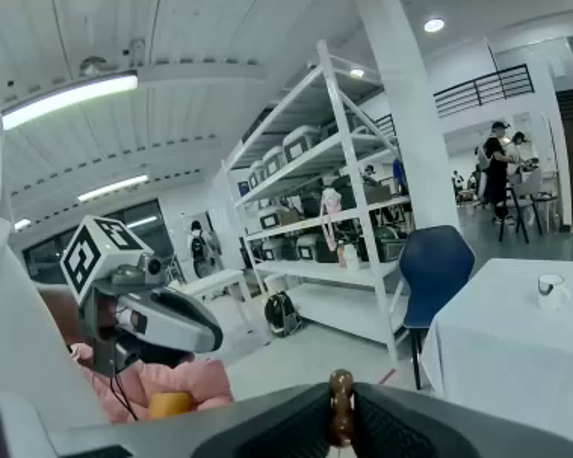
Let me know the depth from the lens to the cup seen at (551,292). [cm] 34 centimeters
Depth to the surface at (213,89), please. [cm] 290 centimeters
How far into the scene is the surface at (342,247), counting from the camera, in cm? 166 centimeters
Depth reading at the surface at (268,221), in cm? 265 centimeters
